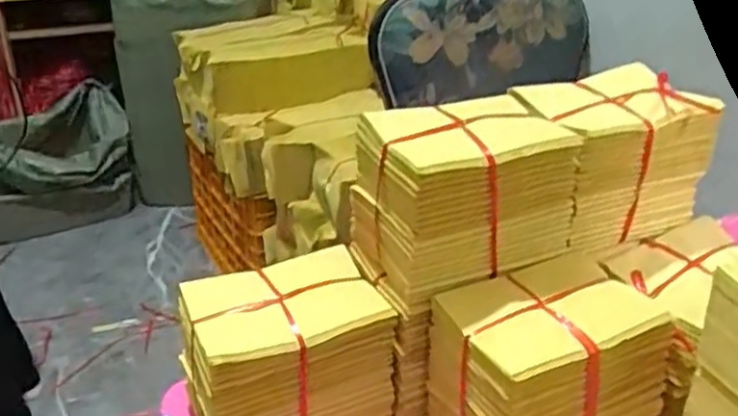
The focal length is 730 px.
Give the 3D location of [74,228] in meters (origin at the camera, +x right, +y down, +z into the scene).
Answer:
(-1.004, 0.071, 2.477)

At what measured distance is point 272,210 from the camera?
189.5 centimetres

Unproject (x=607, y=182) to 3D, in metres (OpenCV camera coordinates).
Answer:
(0.206, -0.022, 0.628)

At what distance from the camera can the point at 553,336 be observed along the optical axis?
0.56 metres

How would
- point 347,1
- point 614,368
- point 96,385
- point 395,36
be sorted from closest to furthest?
point 614,368
point 395,36
point 96,385
point 347,1

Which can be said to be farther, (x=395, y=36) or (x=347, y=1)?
(x=347, y=1)

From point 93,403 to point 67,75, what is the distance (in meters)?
1.41

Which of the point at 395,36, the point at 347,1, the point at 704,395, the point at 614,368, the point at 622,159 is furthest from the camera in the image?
the point at 347,1

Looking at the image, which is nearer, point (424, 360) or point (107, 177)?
point (424, 360)

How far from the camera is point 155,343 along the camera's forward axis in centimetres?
201.8

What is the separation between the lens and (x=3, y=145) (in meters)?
2.46

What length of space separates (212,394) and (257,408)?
0.139ft

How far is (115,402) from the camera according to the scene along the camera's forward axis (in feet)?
5.90

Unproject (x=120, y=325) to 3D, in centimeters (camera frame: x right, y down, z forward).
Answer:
(-69.4, 33.0, 203.1)

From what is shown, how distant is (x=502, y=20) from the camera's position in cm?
132.8

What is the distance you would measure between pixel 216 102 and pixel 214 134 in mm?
91

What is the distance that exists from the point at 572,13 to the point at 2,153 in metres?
1.94

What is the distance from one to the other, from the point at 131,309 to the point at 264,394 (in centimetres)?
159.7

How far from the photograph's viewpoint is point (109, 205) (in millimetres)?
2577

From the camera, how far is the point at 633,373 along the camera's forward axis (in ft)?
1.88

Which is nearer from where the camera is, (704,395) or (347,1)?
(704,395)

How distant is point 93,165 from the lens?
2.44m

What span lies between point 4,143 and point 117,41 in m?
0.52
